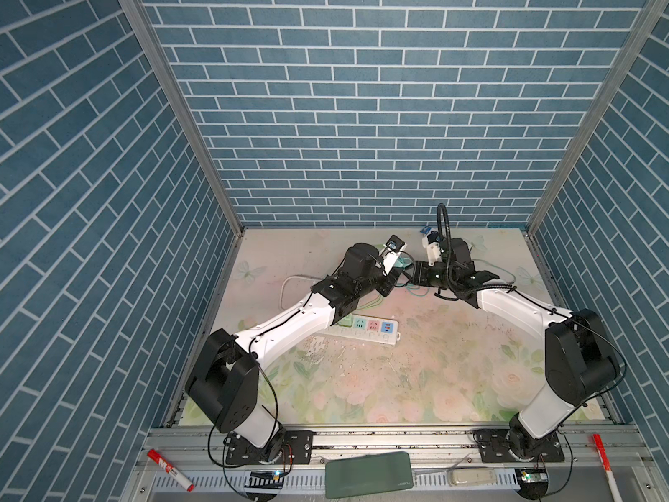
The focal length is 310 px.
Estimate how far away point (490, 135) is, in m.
0.98
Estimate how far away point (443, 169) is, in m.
1.07
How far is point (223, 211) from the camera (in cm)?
118.0
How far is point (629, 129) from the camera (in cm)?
80.2
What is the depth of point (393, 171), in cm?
107.6
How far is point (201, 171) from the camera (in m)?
1.03
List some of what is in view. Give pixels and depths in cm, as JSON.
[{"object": "red white pen", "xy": [606, 463], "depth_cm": 72.5}]
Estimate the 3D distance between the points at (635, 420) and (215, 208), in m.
1.43
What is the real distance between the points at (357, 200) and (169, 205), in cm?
60.6
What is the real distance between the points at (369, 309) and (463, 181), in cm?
56.6
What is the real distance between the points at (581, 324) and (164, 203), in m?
1.00
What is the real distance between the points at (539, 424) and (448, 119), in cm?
82.2
